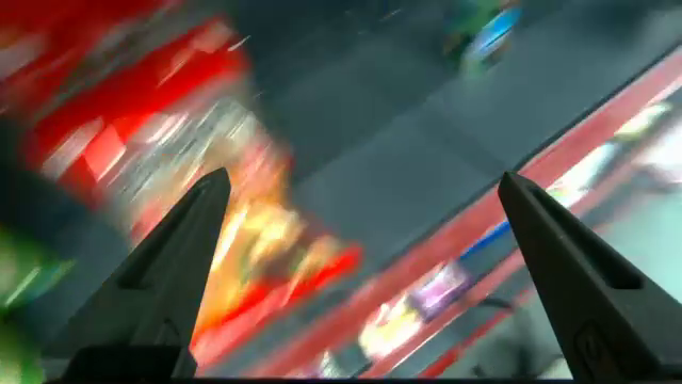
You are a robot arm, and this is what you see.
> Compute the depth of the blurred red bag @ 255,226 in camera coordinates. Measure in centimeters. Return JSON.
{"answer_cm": 28.5}
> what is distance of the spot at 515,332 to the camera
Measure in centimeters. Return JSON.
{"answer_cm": 109.8}
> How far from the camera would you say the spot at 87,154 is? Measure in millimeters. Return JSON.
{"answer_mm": 280}
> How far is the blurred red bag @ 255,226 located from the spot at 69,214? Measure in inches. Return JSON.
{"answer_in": 11.2}
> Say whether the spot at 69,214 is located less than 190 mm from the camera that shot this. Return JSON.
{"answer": false}
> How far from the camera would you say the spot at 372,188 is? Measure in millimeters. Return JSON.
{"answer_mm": 373}
